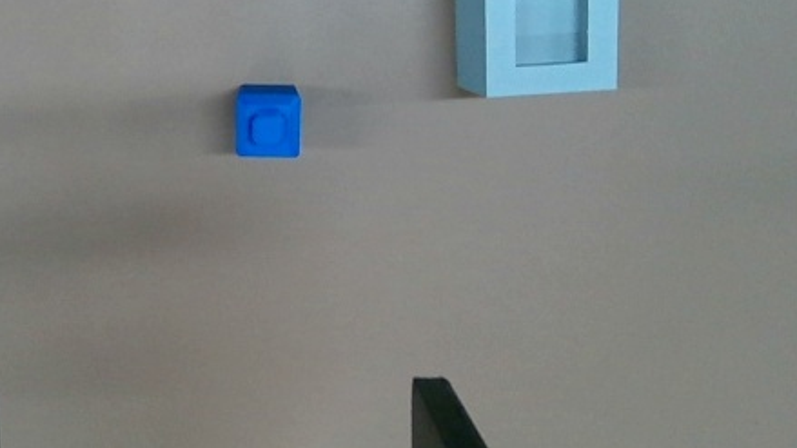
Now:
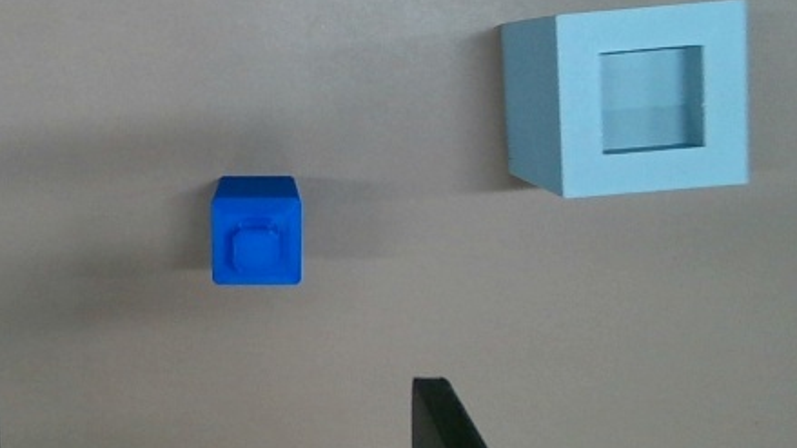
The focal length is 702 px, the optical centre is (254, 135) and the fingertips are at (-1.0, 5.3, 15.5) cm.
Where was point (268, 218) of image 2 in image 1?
[277, 108]
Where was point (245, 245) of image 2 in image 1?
[261, 126]
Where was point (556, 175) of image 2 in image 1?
[483, 81]
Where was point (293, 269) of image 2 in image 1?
[294, 145]
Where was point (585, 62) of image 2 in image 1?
[504, 0]
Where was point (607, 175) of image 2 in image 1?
[518, 81]
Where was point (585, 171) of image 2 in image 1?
[502, 78]
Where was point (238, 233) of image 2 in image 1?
[256, 117]
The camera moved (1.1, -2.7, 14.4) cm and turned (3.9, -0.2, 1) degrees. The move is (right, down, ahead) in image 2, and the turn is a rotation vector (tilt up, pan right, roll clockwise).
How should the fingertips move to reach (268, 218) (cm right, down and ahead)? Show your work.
Same point in image 1: (277, 108)
Lens distortion: small
Corrected for the turn = (277, 108) rotated by (-3.9, 0.2, -1) degrees = (279, 155)
Shift in y = 155 − 218 = -63 px
Pixels from centre = 155 − 135 = 20 px
Depth = (focal length × move down − pixels from centre × move ahead) ÷ shift = (702 × (-2.7) − 20 × 14.4) ÷ (-63) = (-1895.4 − 288) ÷ (-63) = -2183.4 ÷ (-63) = 34.7 cm
Right of the camera = (x − centre x) × depth ÷ focal length = (268 − 254) × 34.7 ÷ 702 = 0.7 cm
Down from the camera = (y − centre y) × depth ÷ focal length = (218 − 135) × 34.7 ÷ 702 = 4.1 cm
Offset = (right, down, depth) − fingertips = (0.7, 4.1, 34.7) − (-1.0, 5.3, 15.5) = (1.7, -1.2, 19.2) cm
Would closing now pinch that exact spot? no
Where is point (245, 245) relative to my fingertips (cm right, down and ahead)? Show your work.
Same point in image 1: (261, 126)
Lens distortion: small
Corrected for the turn = (261, 126) rotated by (-3.9, 0.2, -1) degrees = (264, 174)
Shift in y = 174 − 245 = -71 px
Pixels from centre = 174 − 135 = 39 px
Depth = (focal length × move down − pixels from centre × move ahead) ÷ shift = (702 × (-2.7) − 39 × 14.4) ÷ (-71) = (-1895.4 − 561.6) ÷ (-71) = -2457 ÷ (-71) = 34.6 cm
Right of the camera = (x − centre x) × depth ÷ focal length = (245 − 254) × 34.6 ÷ 702 = -0.4 cm
Down from the camera = (y − centre y) × depth ÷ focal length = (245 − 135) × 34.6 ÷ 702 = 5.4 cm
Offset = (right, down, depth) − fingertips = (-0.4, 5.4, 34.6) − (-1.0, 5.3, 15.5) = (0.6, 0.1, 19.1) cm
Would closing now pinch that exact spot? no
